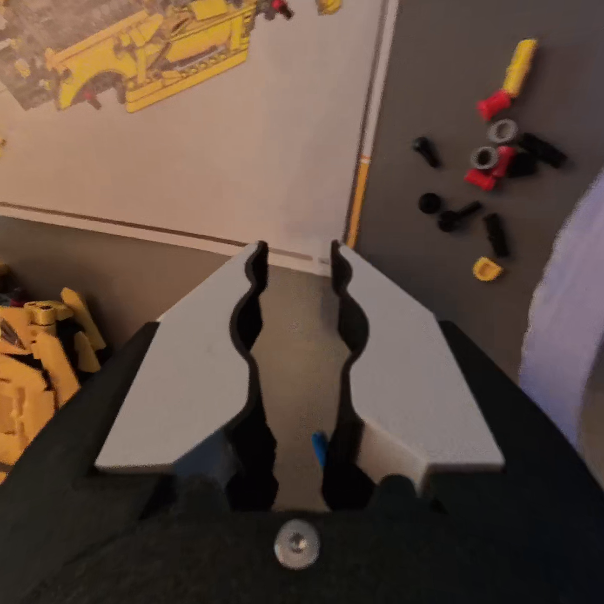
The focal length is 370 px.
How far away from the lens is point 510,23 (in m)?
0.119

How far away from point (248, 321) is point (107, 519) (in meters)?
0.054

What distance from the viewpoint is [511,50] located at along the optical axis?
0.121 metres

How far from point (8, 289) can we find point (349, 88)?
236mm

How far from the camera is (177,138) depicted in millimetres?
168

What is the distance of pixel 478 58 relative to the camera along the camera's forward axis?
0.408ft

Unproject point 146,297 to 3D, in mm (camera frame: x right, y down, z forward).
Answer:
(-83, -3, 201)

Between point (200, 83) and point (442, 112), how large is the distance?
102mm

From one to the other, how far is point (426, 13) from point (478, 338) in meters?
0.120

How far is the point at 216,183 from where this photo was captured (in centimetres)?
16.8

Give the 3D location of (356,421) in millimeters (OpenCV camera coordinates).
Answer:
(10, 22, 71)

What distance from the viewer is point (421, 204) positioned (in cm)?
13.8

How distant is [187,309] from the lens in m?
0.099

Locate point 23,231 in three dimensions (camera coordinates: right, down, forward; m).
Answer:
(-0.164, -0.042, 0.220)

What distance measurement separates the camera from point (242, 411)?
73 millimetres

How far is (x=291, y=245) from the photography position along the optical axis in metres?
0.164

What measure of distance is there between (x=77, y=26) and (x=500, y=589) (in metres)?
0.237
